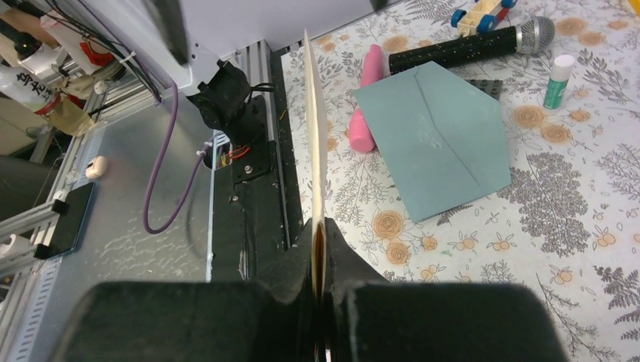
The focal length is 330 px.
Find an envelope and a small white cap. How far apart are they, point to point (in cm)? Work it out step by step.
Envelope: at (432, 116), depth ≈ 45.1 cm
Small white cap: at (565, 60), depth ≈ 36.1 cm
Offset across the image ≈ 12.8 cm
Depth offset = 45.1 − 36.1 = 9.0 cm
Straight-line distance = √(offset across the image² + depth offset²) = √(12.8² + 9.0²) = 15.6 cm
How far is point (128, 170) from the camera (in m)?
0.70
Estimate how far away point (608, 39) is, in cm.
44.9
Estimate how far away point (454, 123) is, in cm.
43.9
